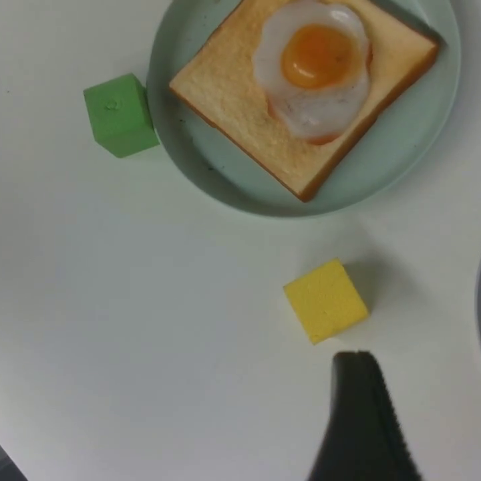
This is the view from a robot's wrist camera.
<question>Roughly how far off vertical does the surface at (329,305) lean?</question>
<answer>89°</answer>
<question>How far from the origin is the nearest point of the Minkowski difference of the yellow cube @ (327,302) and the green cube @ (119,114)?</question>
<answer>130 mm</answer>
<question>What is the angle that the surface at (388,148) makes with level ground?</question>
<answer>6°</answer>
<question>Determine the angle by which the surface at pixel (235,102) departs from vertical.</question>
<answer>90°</answer>
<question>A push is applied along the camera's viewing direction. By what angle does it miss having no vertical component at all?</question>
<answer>73°</answer>
